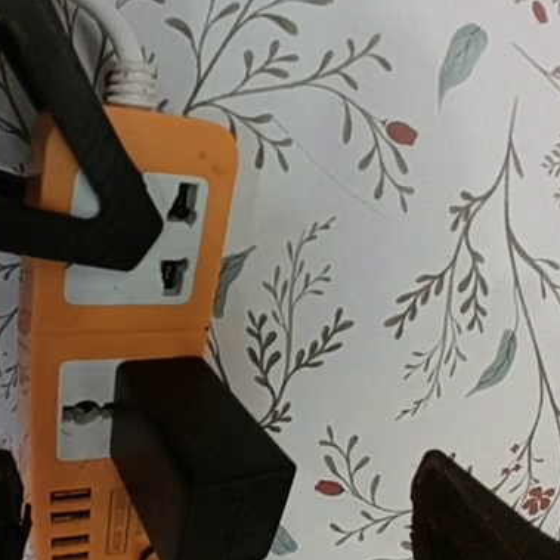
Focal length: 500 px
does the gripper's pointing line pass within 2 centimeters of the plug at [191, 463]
yes
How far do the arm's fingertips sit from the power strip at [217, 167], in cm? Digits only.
7
